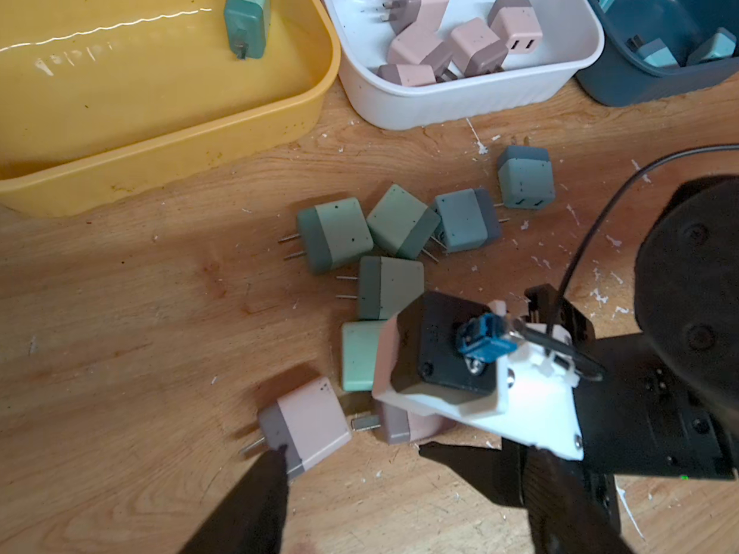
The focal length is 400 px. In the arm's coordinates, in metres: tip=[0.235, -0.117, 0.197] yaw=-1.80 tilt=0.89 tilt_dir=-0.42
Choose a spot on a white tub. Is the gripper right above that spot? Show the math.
White tub: at (462, 105)
Spot straight below the gripper: (338, 440)
Offset right in the picture ≈ 0.088 m
Offset up in the picture ≈ 0.239 m
Picture right, in the arm's axes = (cos(yaw), sin(yaw)) = (cos(-1.80), sin(-1.80)) = (-0.227, -0.974)
Picture up, in the arm's axes = (-sin(yaw), cos(yaw)) = (0.974, -0.227)
Move = offset right × picture right + offset up × picture up = 0.088 × (-0.227, -0.974) + 0.239 × (0.974, -0.227) = (0.213, -0.140) m
Goal = tip + move = (0.235, -0.117) + (0.213, -0.140) = (0.448, -0.257) m
Length of the move = √(0.213² + (-0.140)²) = 0.255 m
Lined up (within 0.02 m)? 0.255 ≥ 0.02, so no
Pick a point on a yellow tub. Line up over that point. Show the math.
Yellow tub: at (102, 186)
Spot straight below the gripper: (338, 440)
Offset right in the picture ≈ -0.153 m
Offset up in the picture ≈ 0.134 m
Picture right, in the arm's axes = (cos(yaw), sin(yaw)) = (cos(-1.80), sin(-1.80)) = (-0.227, -0.974)
Picture up, in the arm's axes = (-sin(yaw), cos(yaw)) = (0.974, -0.227)
Move = offset right × picture right + offset up × picture up = -0.153 × (-0.227, -0.974) + 0.134 × (0.974, -0.227) = (0.165, 0.119) m
Goal = tip + move = (0.235, -0.117) + (0.165, 0.119) = (0.400, 0.002) m
Length of the move = √(0.165² + 0.119²) = 0.203 m
Lined up already (within 0.02 m)? 0.203 ≥ 0.02, so no
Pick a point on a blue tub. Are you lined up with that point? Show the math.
Blue tub: at (648, 87)
Spot straight below the gripper: (338, 440)
Offset right in the picture ≈ 0.272 m
Offset up in the picture ≈ 0.283 m
Picture right, in the arm's axes = (cos(yaw), sin(yaw)) = (cos(-1.80), sin(-1.80)) = (-0.227, -0.974)
Picture up, in the arm's axes = (-sin(yaw), cos(yaw)) = (0.974, -0.227)
Move = offset right × picture right + offset up × picture up = 0.272 × (-0.227, -0.974) + 0.283 × (0.974, -0.227) = (0.214, -0.329) m
Goal = tip + move = (0.235, -0.117) + (0.214, -0.329) = (0.449, -0.446) m
Length of the move = √(0.214² + (-0.329)²) = 0.392 m
Lined up (within 0.02 m)? 0.392 ≥ 0.02, so no
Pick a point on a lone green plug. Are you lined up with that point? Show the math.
Lone green plug: at (248, 14)
Spot straight below the gripper: (338, 440)
Offset right in the picture ≈ -0.088 m
Offset up in the picture ≈ 0.274 m
Picture right, in the arm's axes = (cos(yaw), sin(yaw)) = (cos(-1.80), sin(-1.80)) = (-0.227, -0.974)
Picture up, in the arm's axes = (-sin(yaw), cos(yaw)) = (0.974, -0.227)
Move = offset right × picture right + offset up × picture up = -0.088 × (-0.227, -0.974) + 0.274 × (0.974, -0.227) = (0.287, 0.024) m
Goal = tip + move = (0.235, -0.117) + (0.287, 0.024) = (0.522, -0.093) m
Length of the move = √(0.287² + 0.024²) = 0.288 m
Lined up (within 0.02 m)? 0.288 ≥ 0.02, so no
